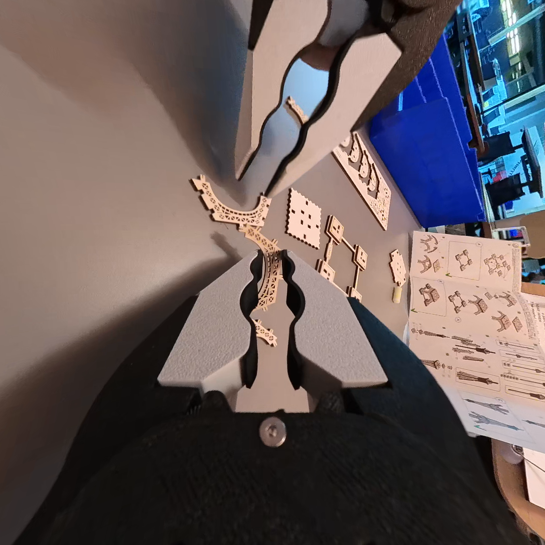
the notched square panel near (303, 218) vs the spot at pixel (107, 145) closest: the spot at pixel (107, 145)
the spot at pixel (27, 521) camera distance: 85 millimetres
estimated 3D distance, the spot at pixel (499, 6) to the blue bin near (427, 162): 6819 millimetres
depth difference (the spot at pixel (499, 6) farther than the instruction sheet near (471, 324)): 3630 millimetres
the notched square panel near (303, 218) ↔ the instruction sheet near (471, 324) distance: 334 millimetres
